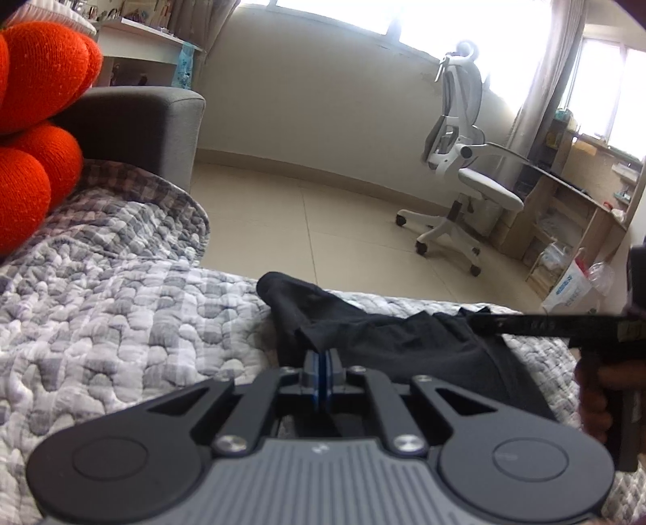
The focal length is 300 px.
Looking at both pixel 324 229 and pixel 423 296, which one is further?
pixel 324 229

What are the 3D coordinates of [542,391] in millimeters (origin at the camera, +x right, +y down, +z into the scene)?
(215, 103, 218)

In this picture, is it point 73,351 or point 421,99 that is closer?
point 73,351

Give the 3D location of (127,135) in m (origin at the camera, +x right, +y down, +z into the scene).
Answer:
(-0.259, -0.202, 0.311)

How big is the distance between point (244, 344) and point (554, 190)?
2.443 meters

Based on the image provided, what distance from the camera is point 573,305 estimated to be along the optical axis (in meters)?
1.229

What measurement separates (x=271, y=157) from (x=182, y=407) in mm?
1938

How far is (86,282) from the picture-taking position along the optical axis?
7.55 inches

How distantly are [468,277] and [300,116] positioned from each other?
53.56 inches

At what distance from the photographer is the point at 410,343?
0.696 feet

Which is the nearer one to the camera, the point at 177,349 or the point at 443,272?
the point at 177,349

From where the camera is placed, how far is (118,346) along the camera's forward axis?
141mm

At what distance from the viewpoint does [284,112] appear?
1636 mm

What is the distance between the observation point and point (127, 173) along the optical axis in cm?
33.2

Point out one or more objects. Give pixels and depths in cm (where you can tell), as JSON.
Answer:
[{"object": "grey-and-white quilted cover", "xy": [121, 315], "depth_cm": 16.1}, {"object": "tiled floor", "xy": [323, 218], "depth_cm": 147.0}, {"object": "white office chair", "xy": [464, 174], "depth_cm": 118.7}, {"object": "orange knotted cushion", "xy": [36, 141]}]

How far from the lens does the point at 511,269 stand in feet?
5.761

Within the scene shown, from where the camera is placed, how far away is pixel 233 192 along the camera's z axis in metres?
1.458

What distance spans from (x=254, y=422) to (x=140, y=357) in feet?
0.366
